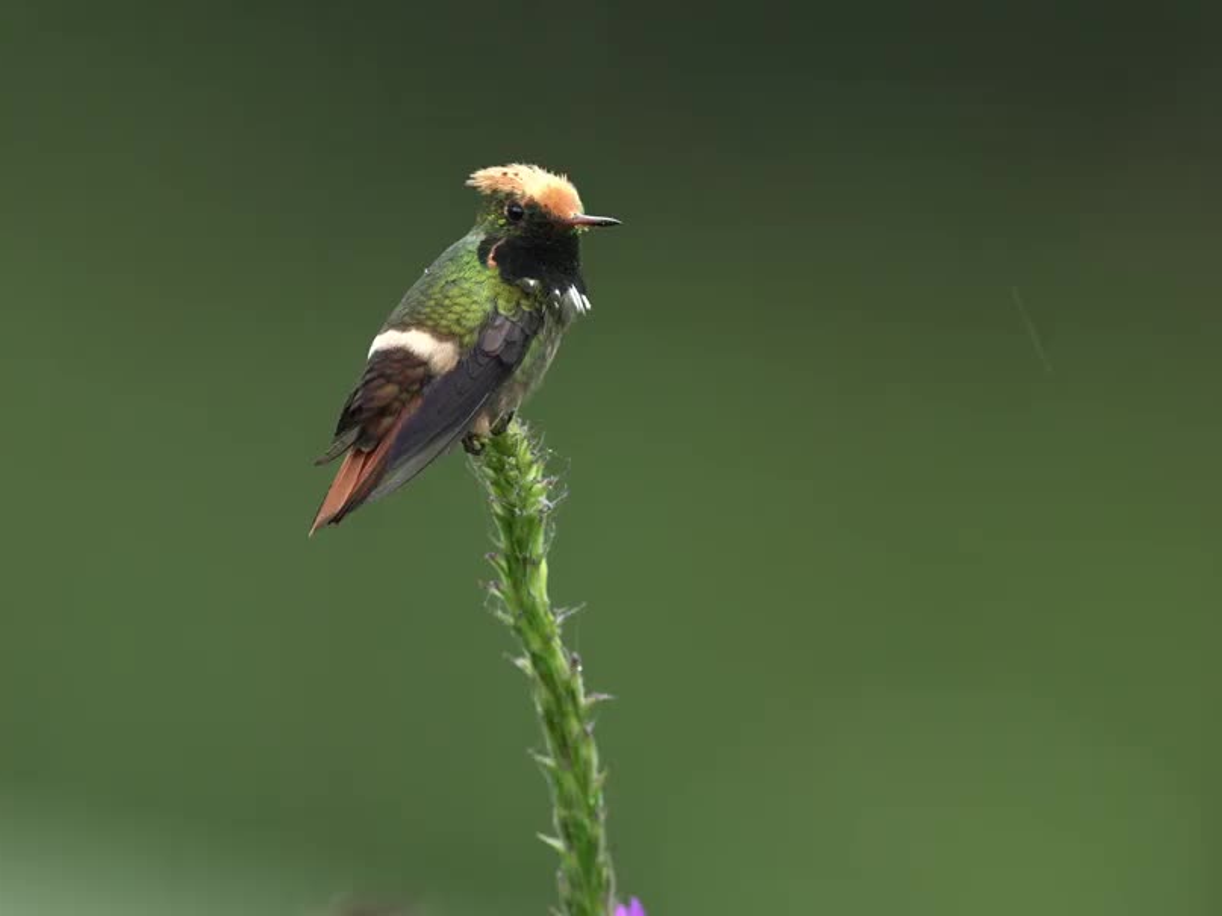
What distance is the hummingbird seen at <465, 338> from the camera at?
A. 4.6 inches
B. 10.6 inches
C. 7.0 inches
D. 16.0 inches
D
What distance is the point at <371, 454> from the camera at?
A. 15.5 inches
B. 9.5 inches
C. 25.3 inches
A
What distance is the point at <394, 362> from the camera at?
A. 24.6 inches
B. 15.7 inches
B
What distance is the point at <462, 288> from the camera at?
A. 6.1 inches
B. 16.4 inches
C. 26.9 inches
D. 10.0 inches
B
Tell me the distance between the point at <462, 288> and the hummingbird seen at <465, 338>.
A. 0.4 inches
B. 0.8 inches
A
